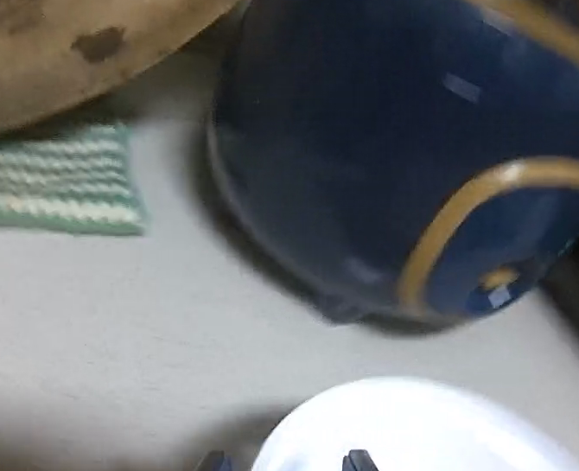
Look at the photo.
Which of the two, the spot at pixel (513,258) or the spot at pixel (539,423), is further from the camera?
Answer:
spot at pixel (539,423)
What's the z-distance of the spot at pixel (249,119) from the camera? Report lengths in cm.
Answer:
30.7
Where along the depth axis is the spot at pixel (128,402), counting from the camera? Report lengths in cm.
Answer:
25.8
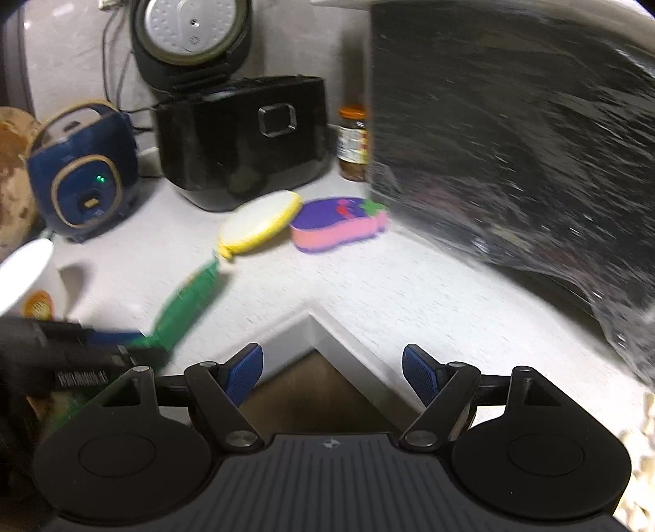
Which of the two, the spot at pixel (341,406) or the spot at pixel (313,131), is further from the camera?
Answer:
spot at pixel (313,131)
What's the z-distance of the spot at pixel (373,299) from the camera? Report lengths in cm.
Answer:
27.6
Where along the depth axis is the spot at pixel (318,306), counting from the camera? Report lengths in cm.
Answer:
27.1
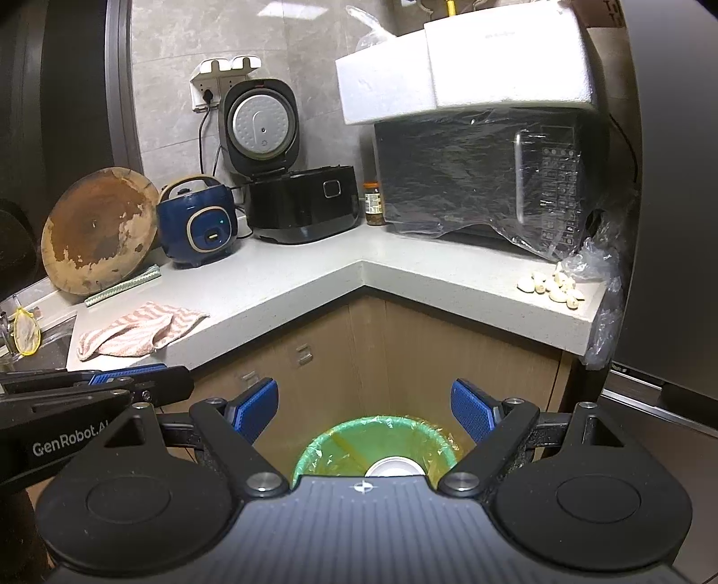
Which of the two, the spot at pixel (229,222) or the spot at pixel (486,135), is further from the camera?
Answer:
spot at pixel (229,222)
What's the z-distance of the spot at pixel (271,453) from the camera? Report lengths in cm.
Answer:
60.7
Where along the depth axis is the spot at pixel (249,320), counting from the camera? Report lengths in cm.
Answer:
49.8
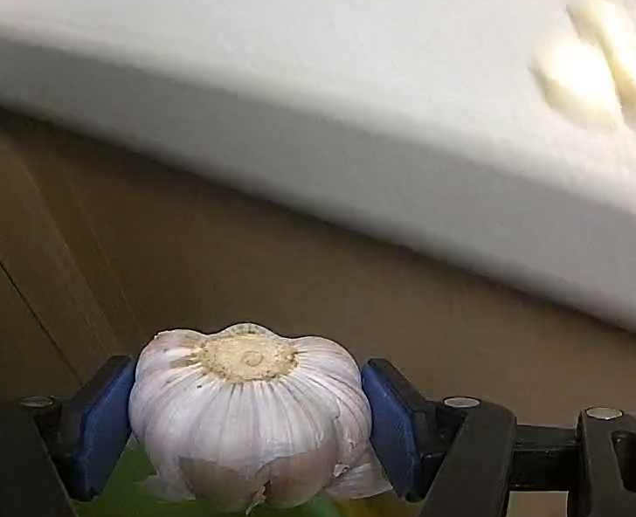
Which of the two, the spot at pixel (438,438) or the spot at pixel (512,60), is further from the camera?
Answer:
spot at pixel (512,60)
What's the z-distance of the spot at pixel (444,120) from the camera? Report lengths in cm.
Answer:
20.5
Where along the depth axis is the spot at pixel (175,296), counting from the camera? Report lengths in cm.
Answer:
42.8
